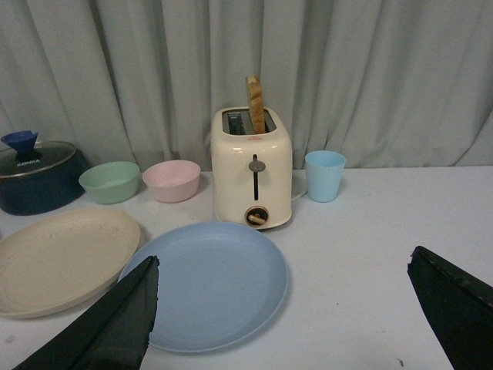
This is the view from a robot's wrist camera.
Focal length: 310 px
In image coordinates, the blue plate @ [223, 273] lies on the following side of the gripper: left.
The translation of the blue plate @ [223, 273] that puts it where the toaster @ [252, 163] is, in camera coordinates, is 4.1 cm to the right, 15.8 cm up and 1.0 cm forward.
